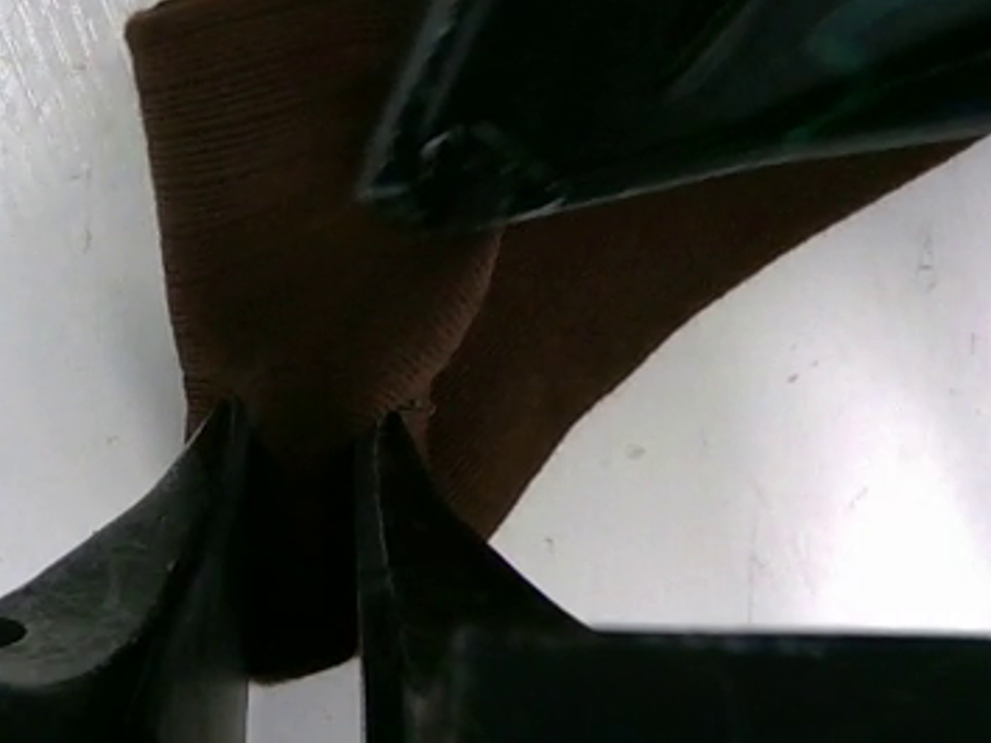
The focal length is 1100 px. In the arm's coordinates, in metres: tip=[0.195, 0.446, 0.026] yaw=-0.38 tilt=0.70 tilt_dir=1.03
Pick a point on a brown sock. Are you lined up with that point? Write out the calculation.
Brown sock: pixel (319, 314)
Spot straight below the gripper: (307, 429)
Error right in the picture: about 0.001 m
Error up in the picture: about 0.019 m
Picture right, in the arm's axes = (cos(yaw), sin(yaw)) = (cos(-0.38), sin(-0.38)) = (0.929, -0.371)
Picture up, in the arm's axes = (-sin(yaw), cos(yaw)) = (0.371, 0.929)
Move = error right * picture right + error up * picture up = 0.001 * (0.929, -0.371) + 0.019 * (0.371, 0.929) = (0.008, 0.017) m
Target = tip + move = (0.195, 0.446) + (0.008, 0.017) = (0.203, 0.463) m
Length of the move = sqrt(0.008^2 + 0.017^2) = 0.019 m
Lined up (within 0.02 m)? 0.019 < 0.02, so yes
